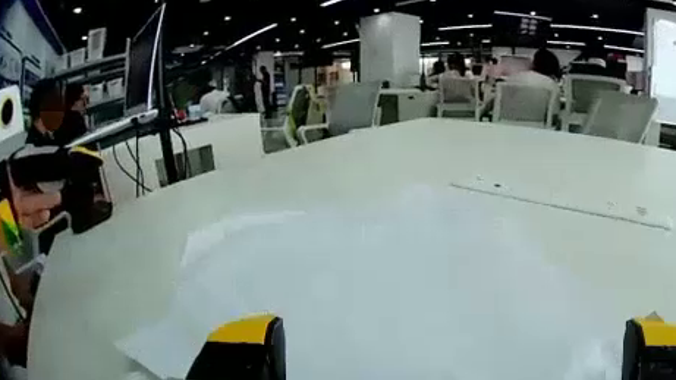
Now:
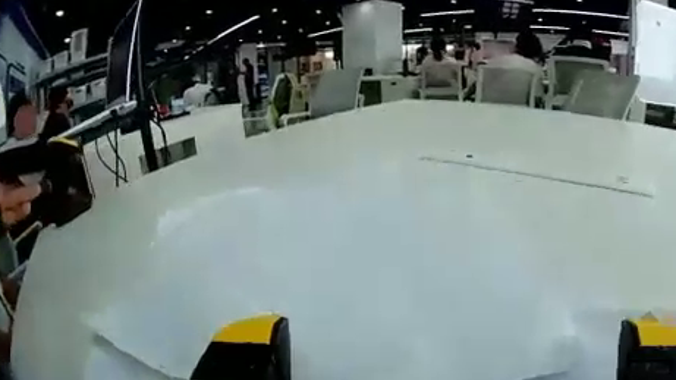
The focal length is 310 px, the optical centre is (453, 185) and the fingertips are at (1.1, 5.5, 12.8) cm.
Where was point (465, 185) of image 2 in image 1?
[485, 214]
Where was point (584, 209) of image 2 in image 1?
[603, 239]
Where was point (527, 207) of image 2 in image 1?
[550, 240]
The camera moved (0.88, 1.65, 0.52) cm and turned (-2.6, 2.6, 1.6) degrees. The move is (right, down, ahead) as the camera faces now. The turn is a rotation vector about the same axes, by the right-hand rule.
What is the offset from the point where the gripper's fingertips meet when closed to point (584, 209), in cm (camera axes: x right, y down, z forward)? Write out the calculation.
In image 1: (603, 239)
Lens distortion: too large to triangulate
Depth ≈ 27.2 cm
Right of the camera ≈ 12.3 cm
Down from the camera ≈ 2.3 cm
From the fingertips = (right, down, depth) - fingertips = (12.3, 2.3, 27.2) - (1.1, 5.5, 12.8) = (11.2, -3.2, 14.4) cm
Is that point where the fingertips would close? no
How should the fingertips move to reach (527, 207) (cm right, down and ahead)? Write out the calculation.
In image 1: (550, 240)
Lens distortion: too large to triangulate
Depth ≈ 27.6 cm
Right of the camera ≈ 6.7 cm
Down from the camera ≈ 2.1 cm
From the fingertips = (right, down, depth) - fingertips = (6.7, 2.1, 27.6) - (1.1, 5.5, 12.8) = (5.6, -3.4, 14.8) cm
Is that point where the fingertips would close? no
